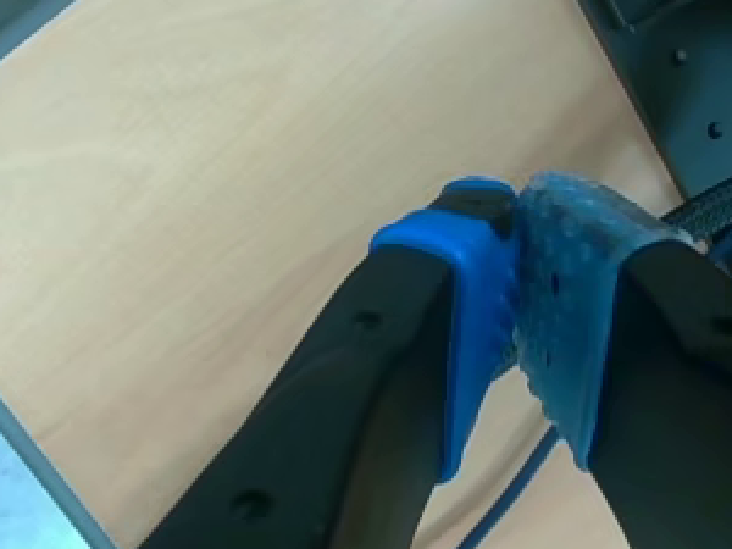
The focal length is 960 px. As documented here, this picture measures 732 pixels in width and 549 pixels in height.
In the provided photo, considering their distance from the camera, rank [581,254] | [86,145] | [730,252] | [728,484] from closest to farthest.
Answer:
[728,484]
[581,254]
[86,145]
[730,252]

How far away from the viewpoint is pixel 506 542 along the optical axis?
36.9cm

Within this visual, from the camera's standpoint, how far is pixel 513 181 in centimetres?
33.5

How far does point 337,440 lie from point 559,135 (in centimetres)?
27.3

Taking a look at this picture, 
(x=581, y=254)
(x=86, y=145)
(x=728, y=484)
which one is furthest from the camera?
(x=86, y=145)

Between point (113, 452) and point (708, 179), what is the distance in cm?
23.0

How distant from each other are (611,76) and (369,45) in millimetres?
87

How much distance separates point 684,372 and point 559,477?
289mm

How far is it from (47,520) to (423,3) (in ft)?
3.42

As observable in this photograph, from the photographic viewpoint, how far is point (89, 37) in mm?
306

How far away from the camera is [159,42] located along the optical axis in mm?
309

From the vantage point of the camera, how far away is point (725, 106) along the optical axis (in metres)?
0.33

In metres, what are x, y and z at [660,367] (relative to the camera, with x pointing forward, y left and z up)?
(0.093, -0.029, -0.009)

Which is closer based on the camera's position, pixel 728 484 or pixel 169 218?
pixel 728 484

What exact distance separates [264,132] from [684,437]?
247 mm

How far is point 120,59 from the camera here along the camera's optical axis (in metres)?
0.31

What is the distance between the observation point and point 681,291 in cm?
9.4

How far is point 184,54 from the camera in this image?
1.022 ft

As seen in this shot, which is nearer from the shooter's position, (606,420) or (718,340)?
(718,340)

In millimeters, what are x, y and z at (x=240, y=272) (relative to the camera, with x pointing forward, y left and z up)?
(331, 42, 1)

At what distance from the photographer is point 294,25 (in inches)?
12.35

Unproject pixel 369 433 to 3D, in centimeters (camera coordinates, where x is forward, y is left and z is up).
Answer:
(8.0, 0.0, -1.3)

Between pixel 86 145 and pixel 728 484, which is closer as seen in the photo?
pixel 728 484
